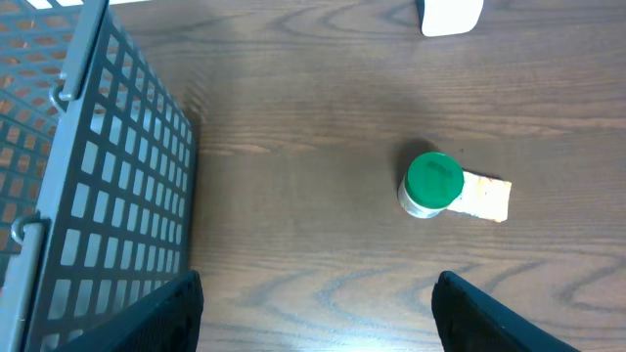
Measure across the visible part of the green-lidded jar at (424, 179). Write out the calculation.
Physical span ≈ 6.2 cm
Endpoints: (410, 165), (449, 204)
Apparent span = √((449 - 410)² + (204 - 165)²) = 55 px
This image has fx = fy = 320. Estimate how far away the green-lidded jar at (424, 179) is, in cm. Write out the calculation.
Distance = focal length · physical span / apparent span = 320 · 6.2 / 55 = 36.1 cm
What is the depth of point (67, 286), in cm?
21.8
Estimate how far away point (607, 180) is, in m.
0.44
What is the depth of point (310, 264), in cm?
43.9
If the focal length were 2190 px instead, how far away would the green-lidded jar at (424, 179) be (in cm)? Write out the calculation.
Distance = focal length · physical span / apparent span = 2190 · 6.2 / 55 = 246.9 cm
